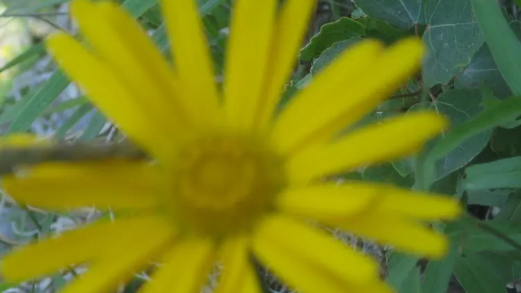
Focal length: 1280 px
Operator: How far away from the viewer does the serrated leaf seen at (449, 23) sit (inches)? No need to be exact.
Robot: From the viewpoint of this photo, the serrated leaf seen at (449, 23) is 9 inches away.
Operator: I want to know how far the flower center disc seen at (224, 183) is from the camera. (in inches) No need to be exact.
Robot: The estimated depth of the flower center disc seen at (224, 183) from the camera is 6 inches.
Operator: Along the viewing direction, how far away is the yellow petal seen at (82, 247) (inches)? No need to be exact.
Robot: In this image, the depth of the yellow petal seen at (82, 247) is roughly 5 inches.
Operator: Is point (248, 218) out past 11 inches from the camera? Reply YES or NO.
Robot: NO
